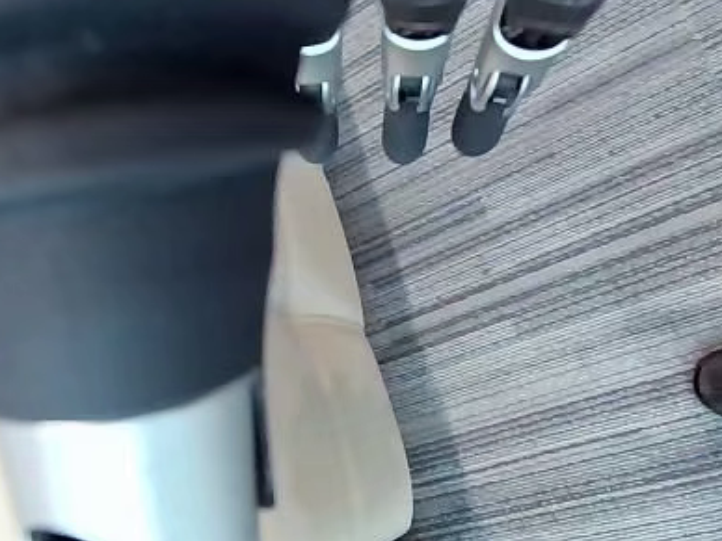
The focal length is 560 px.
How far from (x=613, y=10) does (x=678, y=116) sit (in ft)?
0.424

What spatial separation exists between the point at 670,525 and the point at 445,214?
1.179 feet

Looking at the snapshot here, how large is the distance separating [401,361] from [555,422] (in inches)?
6.49

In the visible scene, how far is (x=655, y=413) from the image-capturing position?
530 millimetres

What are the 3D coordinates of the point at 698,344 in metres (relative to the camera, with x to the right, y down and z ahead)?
(0.299, 0.067, 0.523)

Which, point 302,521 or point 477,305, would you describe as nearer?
point 302,521

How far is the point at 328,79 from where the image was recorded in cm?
13.5

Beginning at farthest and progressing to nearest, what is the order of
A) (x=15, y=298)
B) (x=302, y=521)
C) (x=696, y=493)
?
1. (x=696, y=493)
2. (x=302, y=521)
3. (x=15, y=298)

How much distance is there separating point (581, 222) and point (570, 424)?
0.647ft

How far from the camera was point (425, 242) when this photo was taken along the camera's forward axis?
630 mm

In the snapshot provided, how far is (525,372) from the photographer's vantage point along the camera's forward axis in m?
0.573

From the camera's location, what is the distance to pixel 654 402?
1.743ft

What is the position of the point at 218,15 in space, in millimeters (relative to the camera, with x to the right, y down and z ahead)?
(-12, -22, 48)

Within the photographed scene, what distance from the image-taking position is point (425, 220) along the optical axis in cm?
63.4

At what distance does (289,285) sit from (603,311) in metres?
0.300

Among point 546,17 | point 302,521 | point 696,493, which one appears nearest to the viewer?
point 546,17

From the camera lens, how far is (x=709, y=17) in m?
0.546

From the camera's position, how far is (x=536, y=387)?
0.568 meters

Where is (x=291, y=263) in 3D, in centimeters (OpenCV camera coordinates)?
(-6.6, -0.7, 52.0)

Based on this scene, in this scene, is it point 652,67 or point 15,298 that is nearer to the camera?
point 15,298

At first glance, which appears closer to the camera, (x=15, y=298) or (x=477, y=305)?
(x=15, y=298)

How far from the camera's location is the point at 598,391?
1.801 ft

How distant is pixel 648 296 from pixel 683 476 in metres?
0.163
